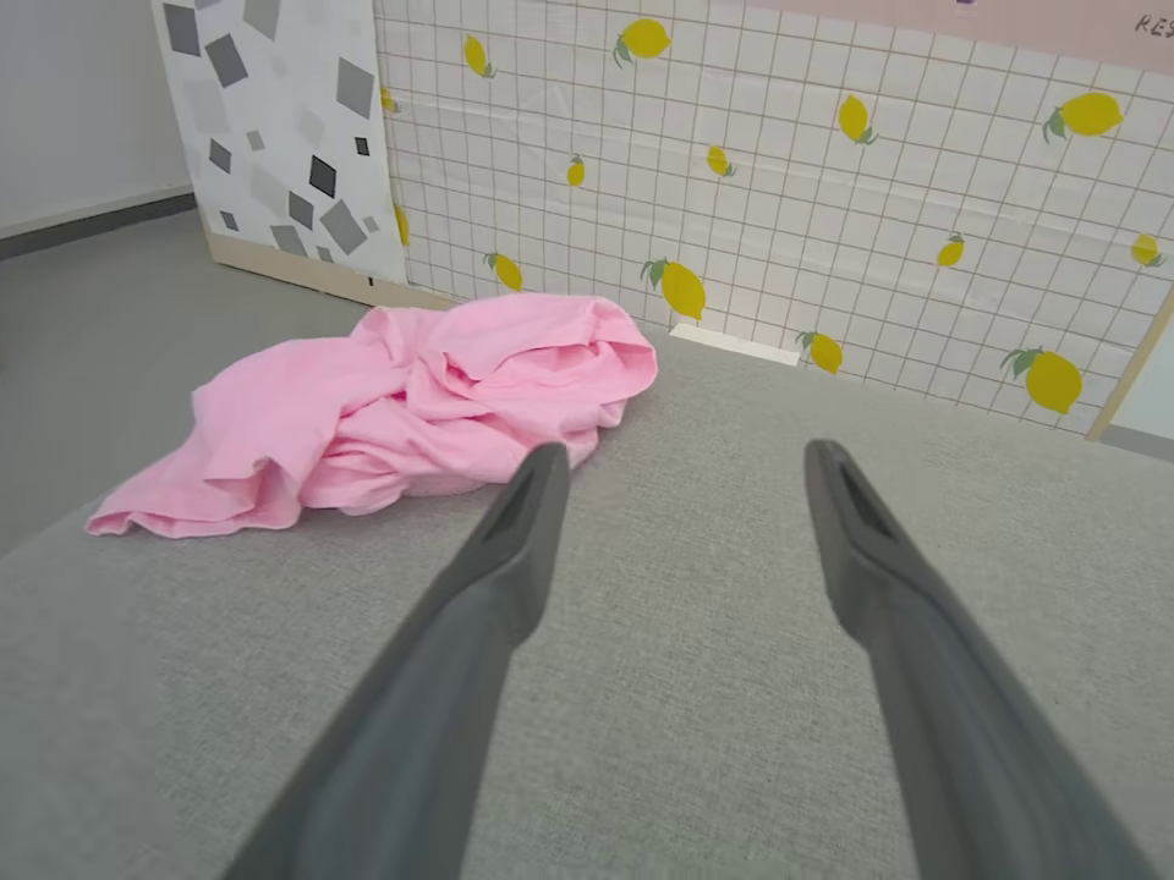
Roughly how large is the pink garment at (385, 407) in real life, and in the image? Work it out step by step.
Real span ≈ 27.0 cm
Edge pixels: (165, 457), (650, 348)
Apparent span = √((650 - 165)² + (457 - 348)²) = 497 px
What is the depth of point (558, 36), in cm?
86.3
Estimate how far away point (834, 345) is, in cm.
96.4
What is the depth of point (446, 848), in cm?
6.1
